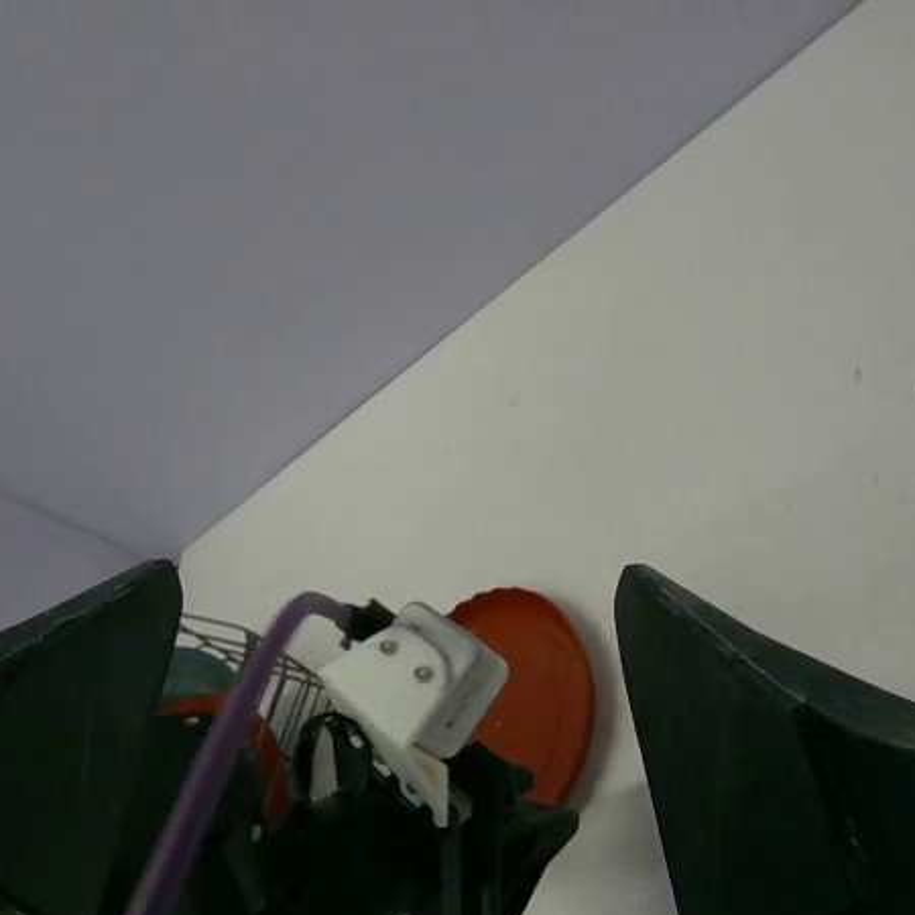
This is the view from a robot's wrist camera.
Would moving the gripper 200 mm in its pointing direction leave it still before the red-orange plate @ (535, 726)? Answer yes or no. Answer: No
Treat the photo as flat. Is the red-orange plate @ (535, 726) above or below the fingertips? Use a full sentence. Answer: In the photo, the red-orange plate @ (535, 726) is below the fingertips.
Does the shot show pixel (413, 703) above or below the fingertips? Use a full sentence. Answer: Pixel (413, 703) appears below the fingertips in the shot.
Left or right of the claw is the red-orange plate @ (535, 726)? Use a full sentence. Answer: With the gripper as reference, the red-orange plate @ (535, 726) sits to the right.
